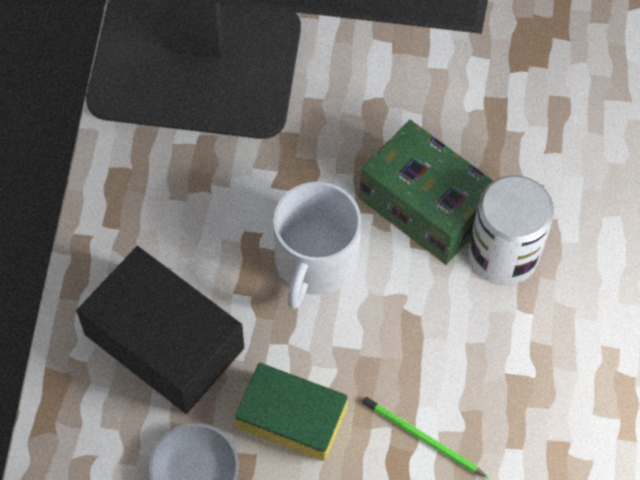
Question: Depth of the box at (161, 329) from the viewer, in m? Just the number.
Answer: 1.46

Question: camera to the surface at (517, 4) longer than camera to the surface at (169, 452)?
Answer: Yep.

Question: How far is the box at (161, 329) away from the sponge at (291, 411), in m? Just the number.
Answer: 0.15

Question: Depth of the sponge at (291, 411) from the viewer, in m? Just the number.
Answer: 1.46

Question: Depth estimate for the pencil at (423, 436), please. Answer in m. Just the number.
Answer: 1.48

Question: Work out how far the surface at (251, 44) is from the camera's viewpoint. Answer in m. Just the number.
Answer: 1.67

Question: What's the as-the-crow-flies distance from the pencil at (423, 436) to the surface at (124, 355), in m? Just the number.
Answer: 0.30

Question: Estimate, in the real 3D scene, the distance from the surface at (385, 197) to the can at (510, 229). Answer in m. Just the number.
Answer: 0.15

